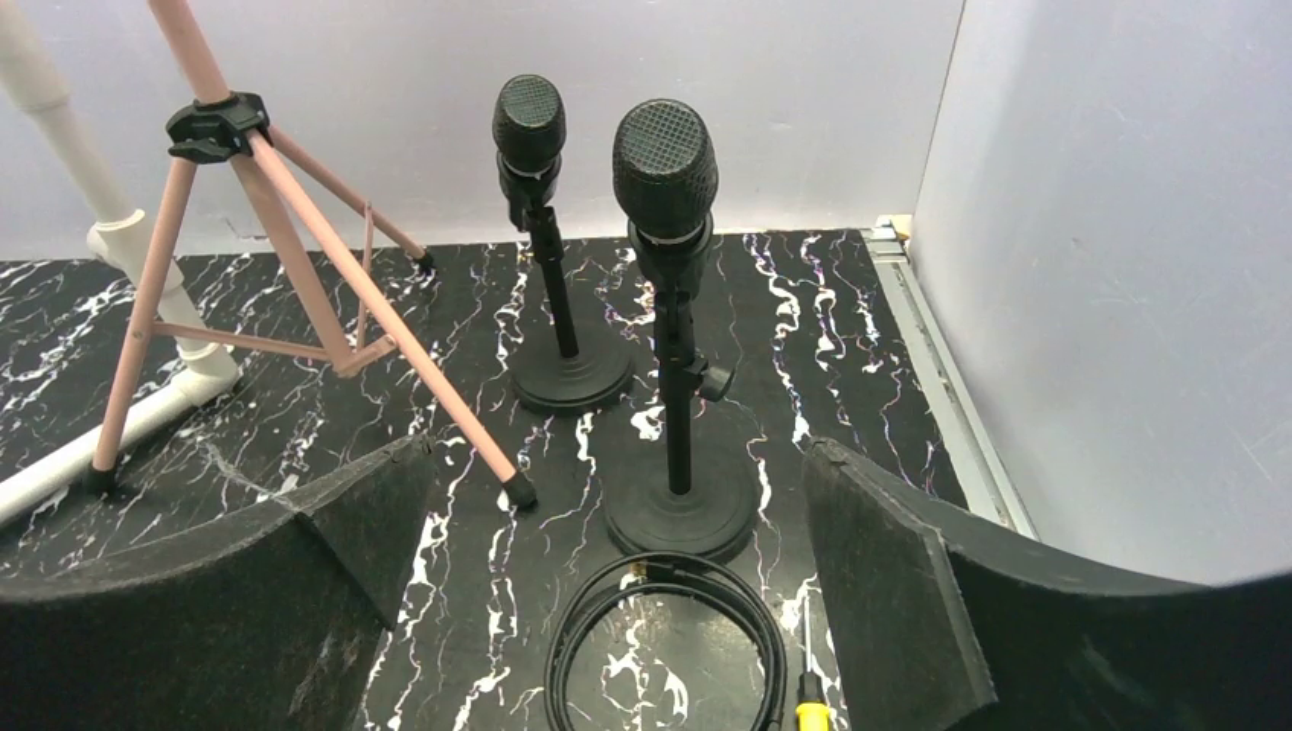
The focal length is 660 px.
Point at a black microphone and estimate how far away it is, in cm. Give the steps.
Location: (666, 166)
Edge pixels: (613, 172), (716, 172)
Size in pixels = 716 - 613 = 103 px
Actual size ≈ 4.1 cm
Distance = focal length · actual size / size in pixels = 660 · 4.1 / 103 = 26.3 cm
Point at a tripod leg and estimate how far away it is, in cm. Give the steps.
Location: (267, 159)
Edge pixels: (250, 136), (529, 503)
Size in pixels = √((529 - 250)² + (503 - 136)²) = 461 px
Actual size ≈ 30.5 cm
Distance = focal length · actual size / size in pixels = 660 · 30.5 / 461 = 43.7 cm
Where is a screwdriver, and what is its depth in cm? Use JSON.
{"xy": [814, 701], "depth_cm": 37.8}
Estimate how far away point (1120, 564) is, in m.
0.411
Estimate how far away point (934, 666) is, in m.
0.083
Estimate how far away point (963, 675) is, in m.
0.076
